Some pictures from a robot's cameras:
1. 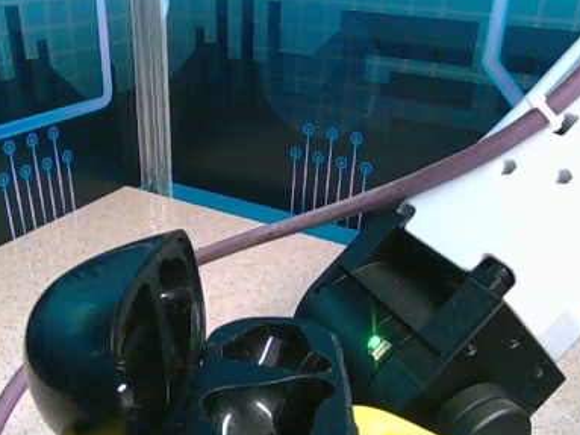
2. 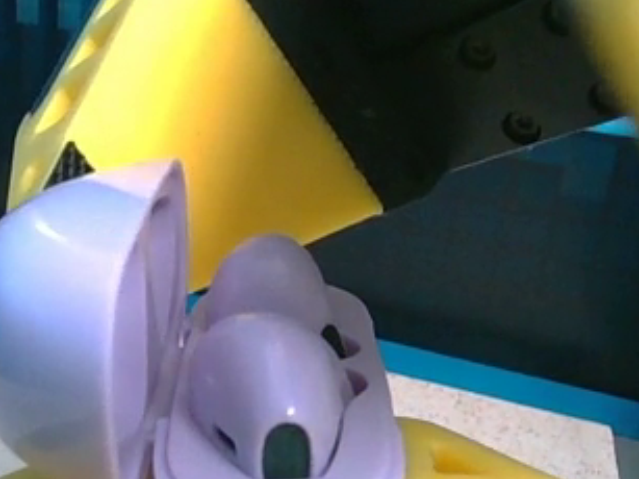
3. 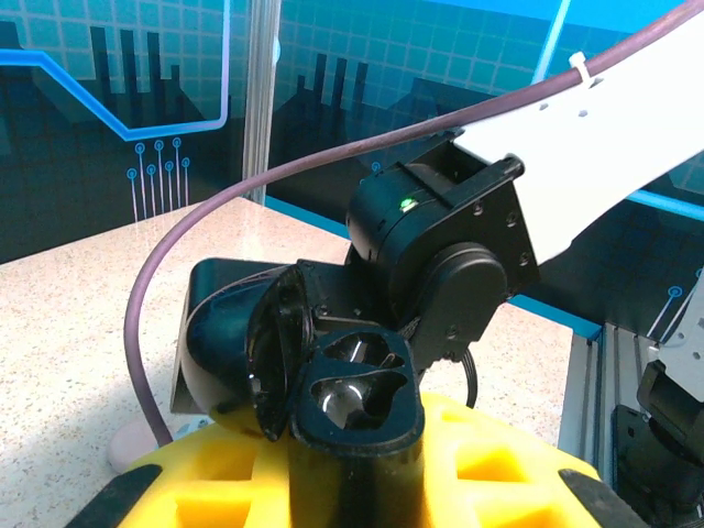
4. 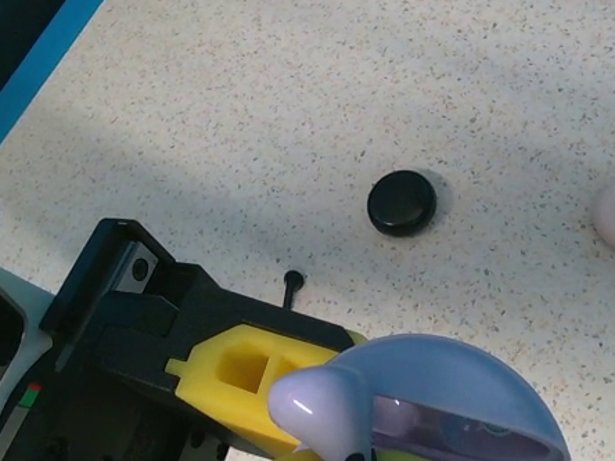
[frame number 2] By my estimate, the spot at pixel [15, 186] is 10.6cm from the camera.
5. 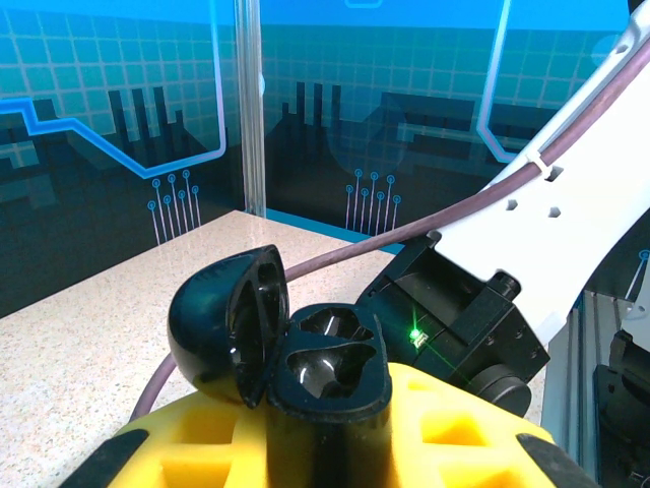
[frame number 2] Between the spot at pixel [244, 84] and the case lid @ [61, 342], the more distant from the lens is the spot at pixel [244, 84].
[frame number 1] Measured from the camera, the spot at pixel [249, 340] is 8.7cm away.
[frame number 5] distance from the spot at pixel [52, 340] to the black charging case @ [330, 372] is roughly 60.1cm
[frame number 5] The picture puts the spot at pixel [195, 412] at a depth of 6.8cm.
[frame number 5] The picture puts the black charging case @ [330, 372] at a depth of 8.0cm.
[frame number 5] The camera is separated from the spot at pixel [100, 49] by 60.8cm.
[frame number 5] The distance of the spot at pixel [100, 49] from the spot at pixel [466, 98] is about 60.2cm.
